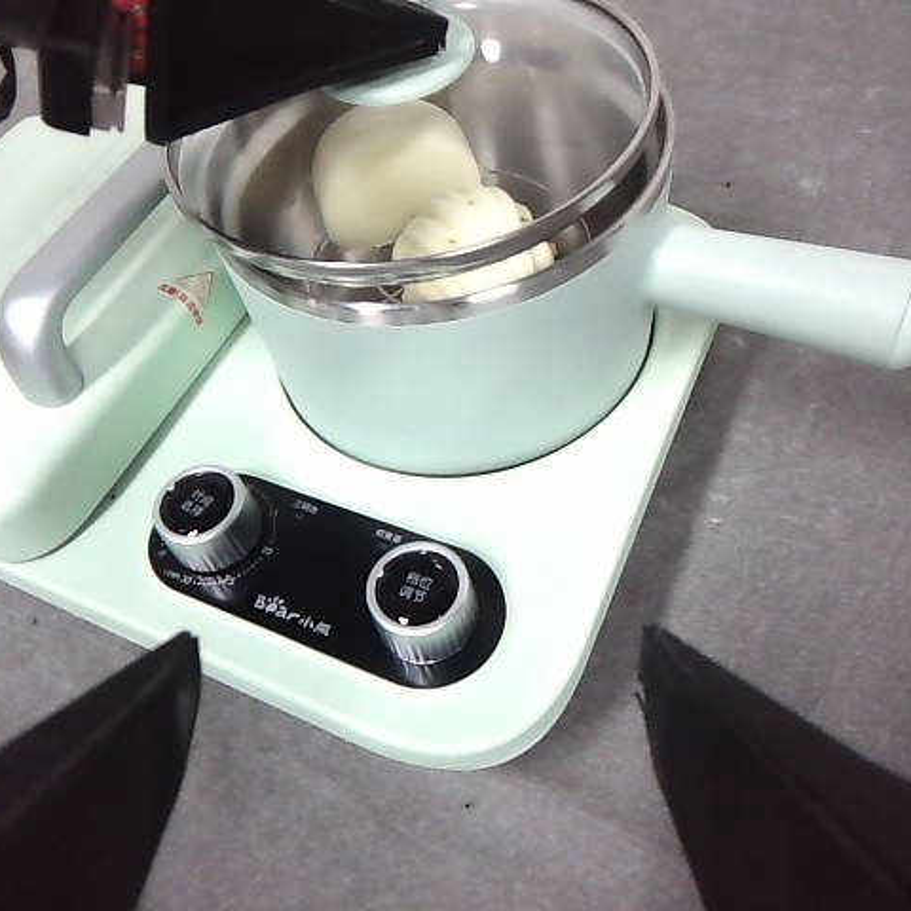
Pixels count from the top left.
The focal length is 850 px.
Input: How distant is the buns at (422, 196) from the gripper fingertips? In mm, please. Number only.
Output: 230
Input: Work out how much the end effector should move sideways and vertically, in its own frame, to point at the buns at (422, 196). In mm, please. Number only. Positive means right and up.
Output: (2, 46)
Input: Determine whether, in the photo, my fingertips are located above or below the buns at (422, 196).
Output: below
